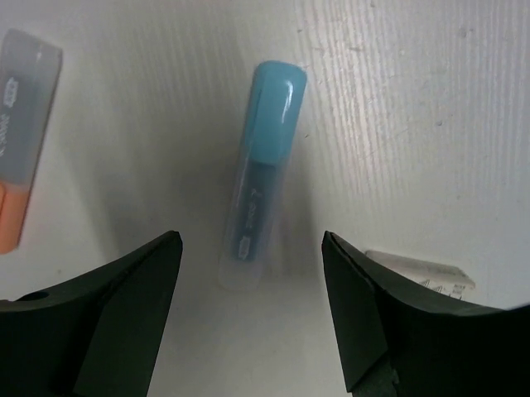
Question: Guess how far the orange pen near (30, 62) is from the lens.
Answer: 15.6 cm

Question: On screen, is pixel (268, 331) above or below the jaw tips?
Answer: below

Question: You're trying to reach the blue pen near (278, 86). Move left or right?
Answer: right

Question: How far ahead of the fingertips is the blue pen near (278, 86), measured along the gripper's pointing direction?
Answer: 5.2 cm

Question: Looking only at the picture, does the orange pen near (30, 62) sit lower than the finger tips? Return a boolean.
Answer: false

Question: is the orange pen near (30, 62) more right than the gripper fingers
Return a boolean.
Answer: false

